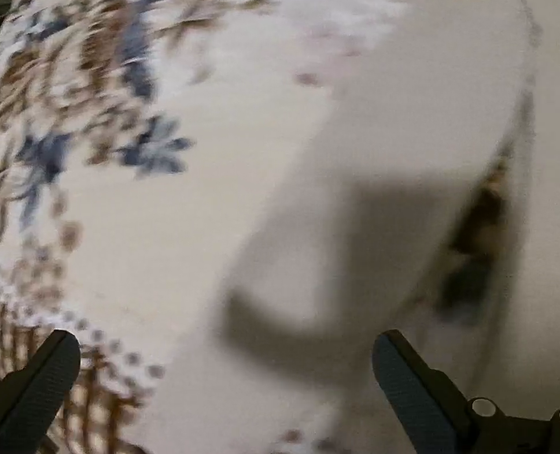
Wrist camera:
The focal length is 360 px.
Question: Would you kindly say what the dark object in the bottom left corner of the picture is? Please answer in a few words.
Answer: A black gripper finger

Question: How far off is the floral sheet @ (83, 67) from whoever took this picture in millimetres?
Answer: 327 mm.

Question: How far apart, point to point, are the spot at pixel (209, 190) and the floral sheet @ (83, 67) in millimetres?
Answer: 244 mm.

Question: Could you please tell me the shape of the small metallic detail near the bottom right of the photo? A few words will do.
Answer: Small and round

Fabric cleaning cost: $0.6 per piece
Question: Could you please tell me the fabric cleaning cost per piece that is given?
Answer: The fabric cleaning cost is $0.6 per piece.

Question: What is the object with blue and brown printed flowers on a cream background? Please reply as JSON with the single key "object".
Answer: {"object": "floral patterned fabric"}

